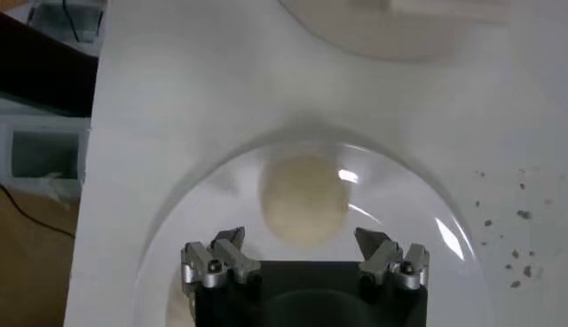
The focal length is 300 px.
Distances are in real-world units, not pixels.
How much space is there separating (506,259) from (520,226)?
38 mm

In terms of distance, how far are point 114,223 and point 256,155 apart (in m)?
0.148

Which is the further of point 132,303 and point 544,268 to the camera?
point 544,268

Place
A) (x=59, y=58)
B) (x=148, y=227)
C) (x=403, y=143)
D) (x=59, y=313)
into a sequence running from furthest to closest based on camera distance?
(x=59, y=313) > (x=59, y=58) > (x=403, y=143) > (x=148, y=227)

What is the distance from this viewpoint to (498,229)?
0.300 metres

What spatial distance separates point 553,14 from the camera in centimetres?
33.4

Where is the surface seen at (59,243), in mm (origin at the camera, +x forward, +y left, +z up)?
(978, 763, -257)

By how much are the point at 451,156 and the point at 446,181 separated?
0.088 ft

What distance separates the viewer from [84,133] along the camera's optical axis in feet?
2.609

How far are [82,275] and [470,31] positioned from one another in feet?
1.535

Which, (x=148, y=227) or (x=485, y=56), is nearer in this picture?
(x=148, y=227)

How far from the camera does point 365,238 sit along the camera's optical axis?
200 millimetres

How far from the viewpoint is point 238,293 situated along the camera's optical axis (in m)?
0.137

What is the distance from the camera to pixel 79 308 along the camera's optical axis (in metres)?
0.261

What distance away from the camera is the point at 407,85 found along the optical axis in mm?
312

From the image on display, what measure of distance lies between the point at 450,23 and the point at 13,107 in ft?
3.336

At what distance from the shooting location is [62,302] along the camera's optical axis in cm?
96.0

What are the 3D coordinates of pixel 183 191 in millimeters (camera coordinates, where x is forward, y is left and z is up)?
(283, 100, -24)

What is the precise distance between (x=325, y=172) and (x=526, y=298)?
9.54 inches

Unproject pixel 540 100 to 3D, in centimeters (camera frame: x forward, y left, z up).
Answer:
(31.9, -27.7, 7.2)

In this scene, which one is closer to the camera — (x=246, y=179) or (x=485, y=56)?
(x=246, y=179)

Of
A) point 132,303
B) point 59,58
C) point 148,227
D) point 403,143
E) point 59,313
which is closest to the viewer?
point 132,303

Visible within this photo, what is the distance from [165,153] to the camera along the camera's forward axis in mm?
287
